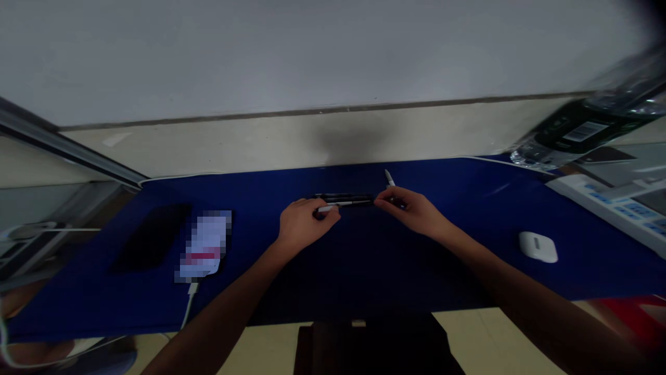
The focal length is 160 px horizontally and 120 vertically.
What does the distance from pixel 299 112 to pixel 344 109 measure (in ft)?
0.294

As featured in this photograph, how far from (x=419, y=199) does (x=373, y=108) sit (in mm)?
250

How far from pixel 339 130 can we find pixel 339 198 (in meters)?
0.196

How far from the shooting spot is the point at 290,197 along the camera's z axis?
1.249ft

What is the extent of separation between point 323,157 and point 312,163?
0.036 meters

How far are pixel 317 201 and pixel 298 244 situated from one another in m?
0.093

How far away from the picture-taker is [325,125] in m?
0.343

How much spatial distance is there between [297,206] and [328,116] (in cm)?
24.2

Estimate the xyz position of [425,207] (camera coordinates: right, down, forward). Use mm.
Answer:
(135, 46, 258)

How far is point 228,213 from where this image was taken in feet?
1.201

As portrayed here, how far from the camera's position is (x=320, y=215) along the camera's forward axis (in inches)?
11.87

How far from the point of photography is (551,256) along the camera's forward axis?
26.8cm

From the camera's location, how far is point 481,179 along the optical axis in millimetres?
444

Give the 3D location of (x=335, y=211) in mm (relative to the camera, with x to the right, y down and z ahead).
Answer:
(-8, 58, 272)

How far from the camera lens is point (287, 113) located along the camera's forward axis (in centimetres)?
32.1

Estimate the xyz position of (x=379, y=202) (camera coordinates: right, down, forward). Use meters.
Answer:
(0.068, 0.039, 0.282)

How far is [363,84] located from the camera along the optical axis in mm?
312

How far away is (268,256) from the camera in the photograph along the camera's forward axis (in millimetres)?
252
